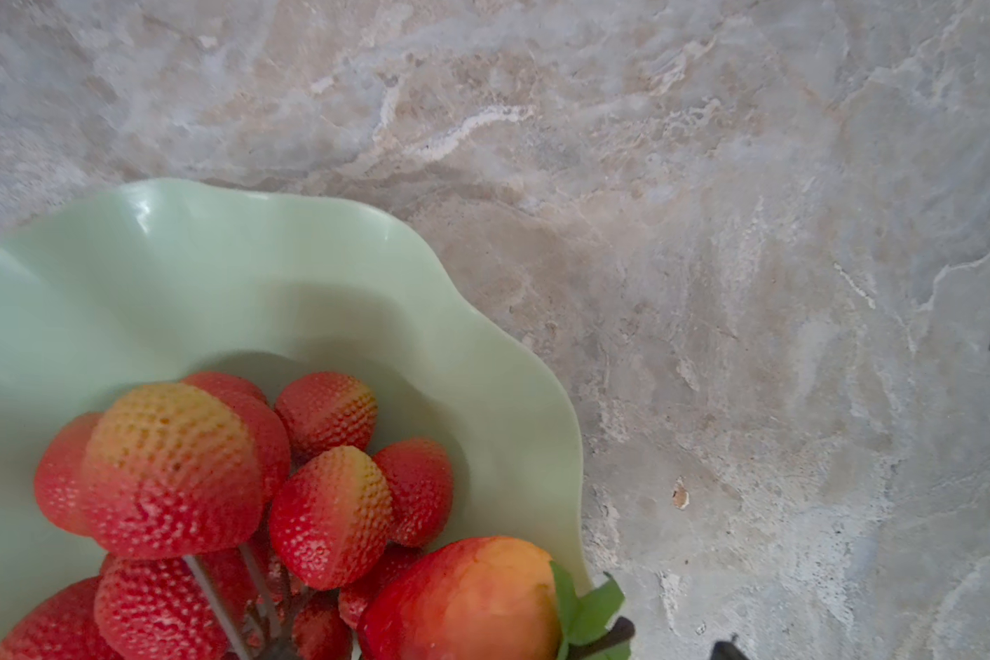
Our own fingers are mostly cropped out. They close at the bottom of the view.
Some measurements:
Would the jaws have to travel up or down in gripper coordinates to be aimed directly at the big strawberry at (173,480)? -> up
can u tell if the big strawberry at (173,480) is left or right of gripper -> left
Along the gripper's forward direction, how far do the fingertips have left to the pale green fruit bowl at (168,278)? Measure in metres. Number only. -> 0.10
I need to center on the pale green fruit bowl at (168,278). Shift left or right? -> left
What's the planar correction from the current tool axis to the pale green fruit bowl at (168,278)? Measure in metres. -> 0.12 to the left, then 0.05 up
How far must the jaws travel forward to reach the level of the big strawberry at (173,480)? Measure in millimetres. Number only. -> 22
